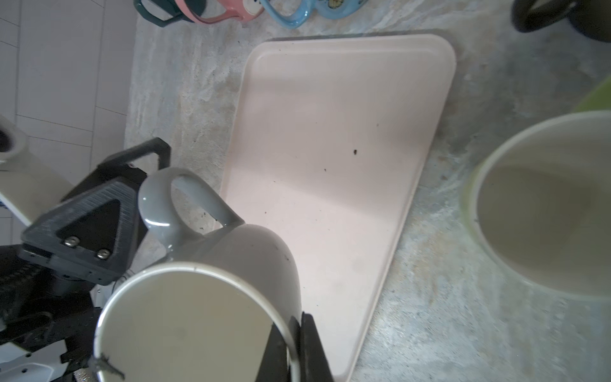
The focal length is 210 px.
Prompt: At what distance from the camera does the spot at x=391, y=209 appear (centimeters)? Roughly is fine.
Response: Estimated at 23 cm.

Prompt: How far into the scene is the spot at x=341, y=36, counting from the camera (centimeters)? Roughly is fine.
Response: Close to 26 cm.

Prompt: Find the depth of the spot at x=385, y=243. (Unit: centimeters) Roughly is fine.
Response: It's 24 cm away.

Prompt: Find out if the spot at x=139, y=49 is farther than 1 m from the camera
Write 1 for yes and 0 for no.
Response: 0

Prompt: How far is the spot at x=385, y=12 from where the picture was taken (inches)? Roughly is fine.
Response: The camera is 9 in from the spot at x=385, y=12.

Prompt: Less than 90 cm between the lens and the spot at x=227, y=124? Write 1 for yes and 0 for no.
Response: 1

